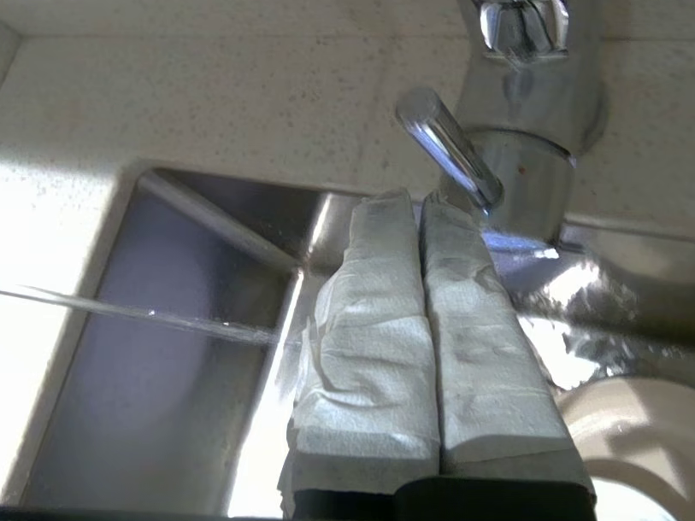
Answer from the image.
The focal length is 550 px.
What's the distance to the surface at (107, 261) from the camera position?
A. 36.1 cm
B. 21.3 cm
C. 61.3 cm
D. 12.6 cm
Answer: A
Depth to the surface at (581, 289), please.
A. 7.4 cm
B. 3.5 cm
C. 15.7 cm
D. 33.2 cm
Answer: D
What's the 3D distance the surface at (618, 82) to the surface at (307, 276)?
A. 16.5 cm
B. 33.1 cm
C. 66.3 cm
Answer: B
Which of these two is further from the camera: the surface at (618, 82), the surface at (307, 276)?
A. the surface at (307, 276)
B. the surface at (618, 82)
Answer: A
